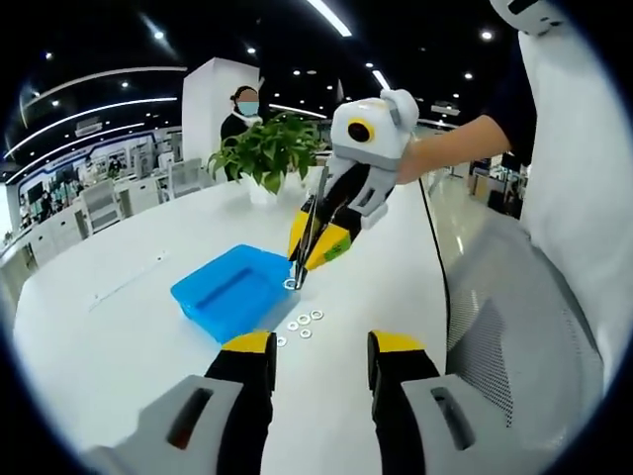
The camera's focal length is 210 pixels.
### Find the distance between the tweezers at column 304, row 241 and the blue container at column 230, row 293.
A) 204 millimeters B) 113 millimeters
A

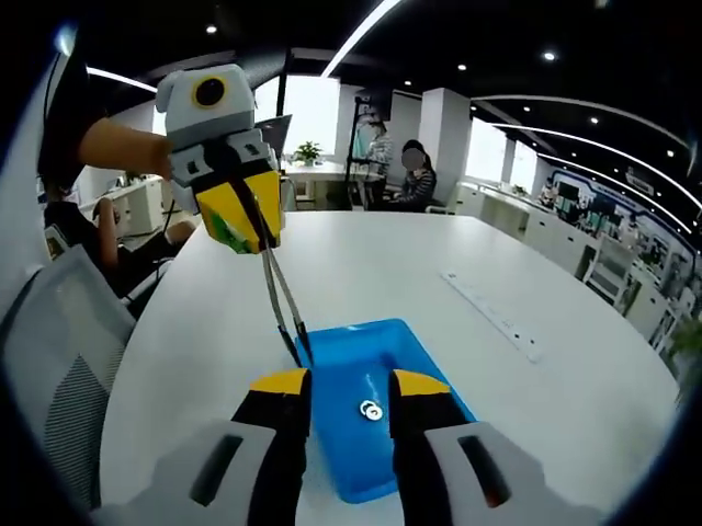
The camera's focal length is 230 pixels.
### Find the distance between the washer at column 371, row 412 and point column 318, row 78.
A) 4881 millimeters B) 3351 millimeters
A

